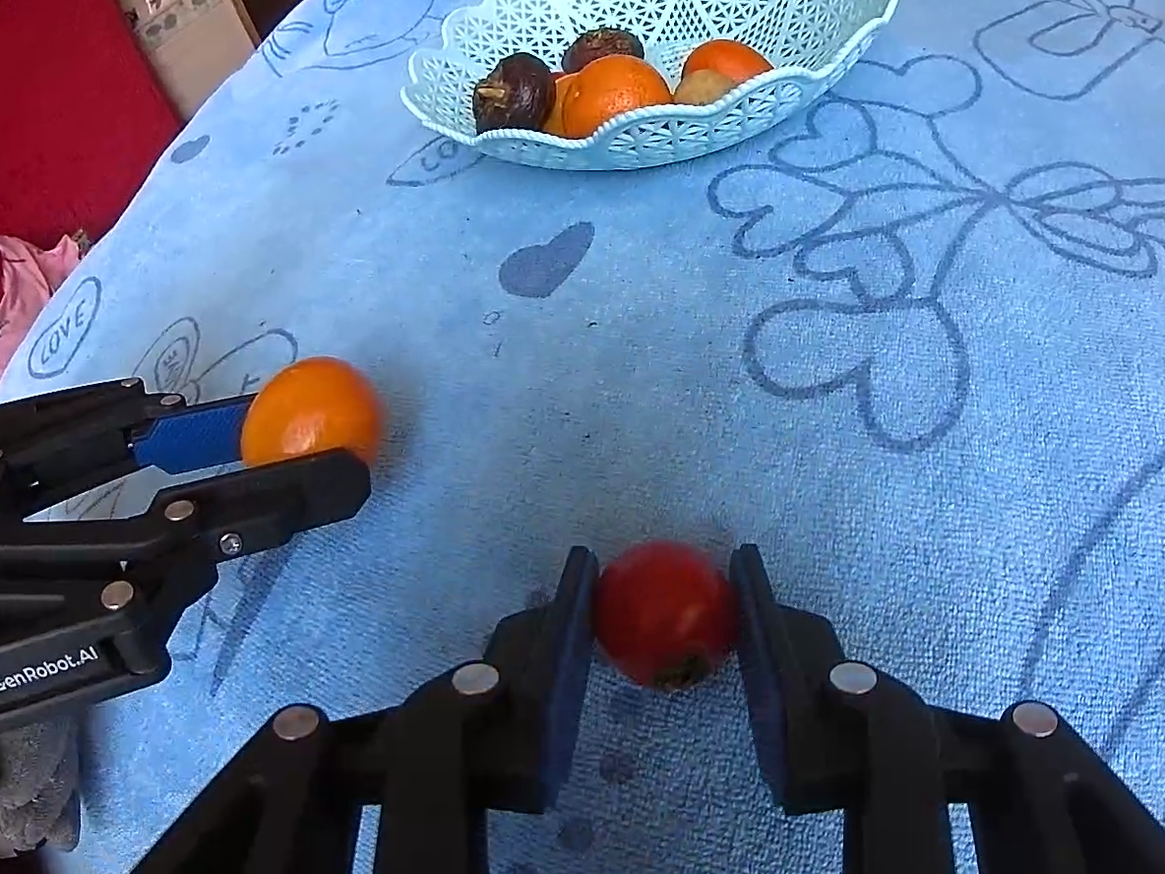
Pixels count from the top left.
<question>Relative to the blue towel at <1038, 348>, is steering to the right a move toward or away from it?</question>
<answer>toward</answer>
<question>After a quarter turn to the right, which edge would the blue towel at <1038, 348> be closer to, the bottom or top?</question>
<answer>bottom</answer>
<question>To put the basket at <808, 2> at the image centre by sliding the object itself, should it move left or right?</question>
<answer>left</answer>
